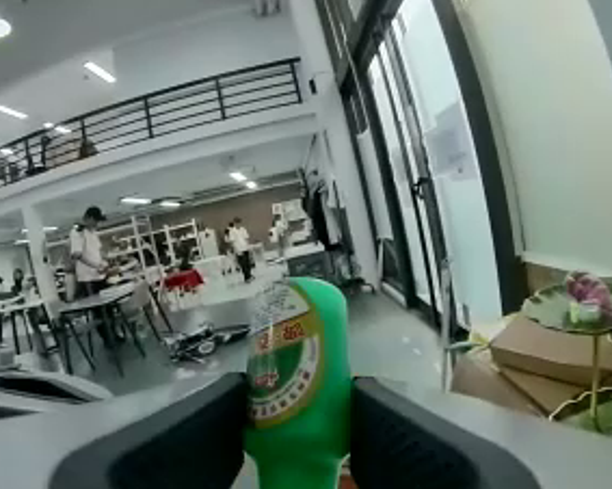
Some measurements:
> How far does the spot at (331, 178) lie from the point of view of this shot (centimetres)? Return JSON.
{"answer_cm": 417.6}
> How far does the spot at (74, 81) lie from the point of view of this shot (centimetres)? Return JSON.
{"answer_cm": 445.4}
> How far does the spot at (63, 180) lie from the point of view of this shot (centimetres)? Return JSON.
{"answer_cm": 447.9}
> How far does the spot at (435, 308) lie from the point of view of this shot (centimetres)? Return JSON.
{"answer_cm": 255.2}
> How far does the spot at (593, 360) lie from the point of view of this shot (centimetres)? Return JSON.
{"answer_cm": 49.8}
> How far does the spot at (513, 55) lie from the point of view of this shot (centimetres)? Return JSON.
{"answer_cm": 110.0}
